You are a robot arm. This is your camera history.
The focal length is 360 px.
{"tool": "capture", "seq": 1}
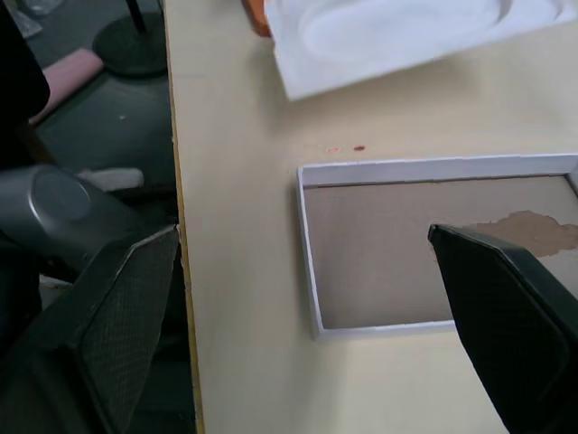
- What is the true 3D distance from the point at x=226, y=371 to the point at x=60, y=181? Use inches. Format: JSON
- {"answer_in": 11.3}
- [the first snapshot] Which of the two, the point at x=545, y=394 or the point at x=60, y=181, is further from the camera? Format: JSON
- {"answer": "point at x=60, y=181"}
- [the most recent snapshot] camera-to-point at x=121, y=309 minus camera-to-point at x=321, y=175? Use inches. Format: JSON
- {"answer_in": -6.3}
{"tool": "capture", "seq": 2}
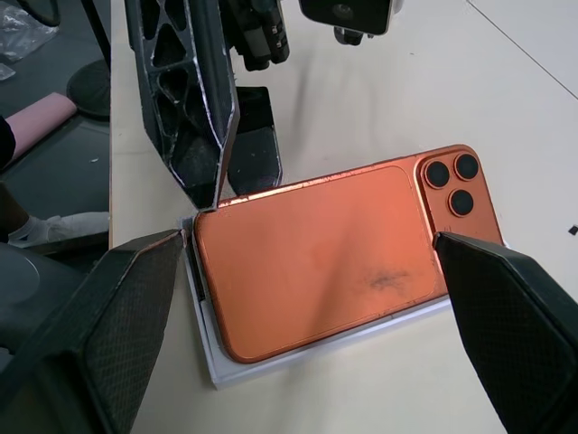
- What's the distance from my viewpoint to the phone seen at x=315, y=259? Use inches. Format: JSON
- {"answer_in": 6.2}
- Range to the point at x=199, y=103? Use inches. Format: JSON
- {"answer_in": 3.5}
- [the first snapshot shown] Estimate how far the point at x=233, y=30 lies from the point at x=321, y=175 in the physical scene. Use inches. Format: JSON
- {"answer_in": 7.7}
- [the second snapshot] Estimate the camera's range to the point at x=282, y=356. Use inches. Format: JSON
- {"answer_in": 6.1}
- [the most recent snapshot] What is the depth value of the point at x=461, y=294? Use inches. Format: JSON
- {"answer_in": 3.4}
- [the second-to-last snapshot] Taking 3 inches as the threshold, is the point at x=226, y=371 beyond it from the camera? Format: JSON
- {"answer": true}
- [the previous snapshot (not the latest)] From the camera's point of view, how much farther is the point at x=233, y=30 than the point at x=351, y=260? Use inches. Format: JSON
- {"answer_in": 5.0}
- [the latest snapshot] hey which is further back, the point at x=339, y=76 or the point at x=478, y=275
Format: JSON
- {"answer": "point at x=339, y=76"}
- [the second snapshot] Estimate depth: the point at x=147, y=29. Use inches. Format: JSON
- {"answer_in": 3.5}
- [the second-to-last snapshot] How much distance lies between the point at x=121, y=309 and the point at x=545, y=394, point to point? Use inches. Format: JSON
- {"answer_in": 3.0}
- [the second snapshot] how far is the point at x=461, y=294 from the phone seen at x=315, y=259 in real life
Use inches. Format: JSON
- {"answer_in": 3.0}
